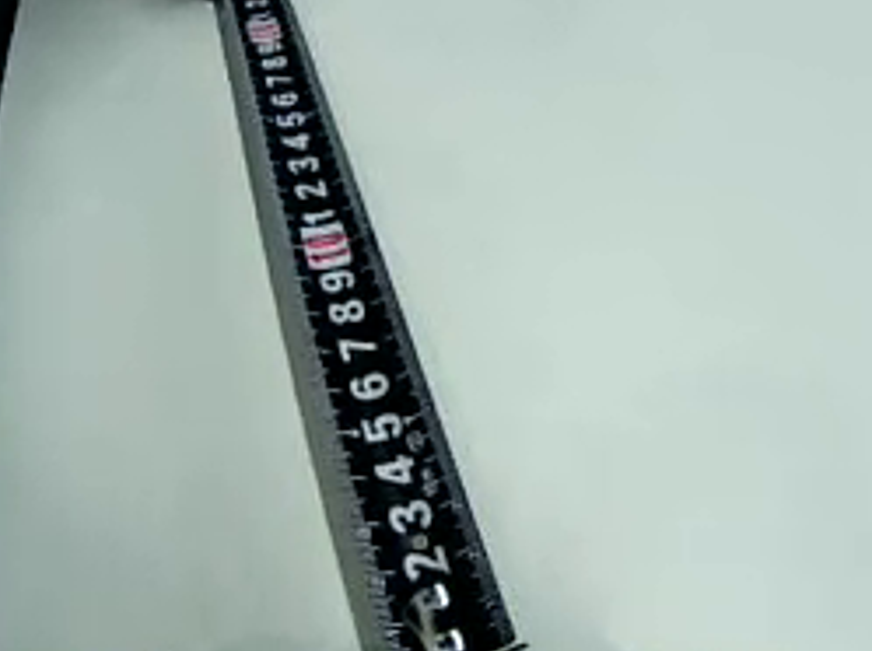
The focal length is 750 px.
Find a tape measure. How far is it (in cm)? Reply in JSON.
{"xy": [414, 565], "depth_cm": 13.8}
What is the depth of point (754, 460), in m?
0.150
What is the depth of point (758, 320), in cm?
16.8
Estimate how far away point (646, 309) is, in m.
0.173
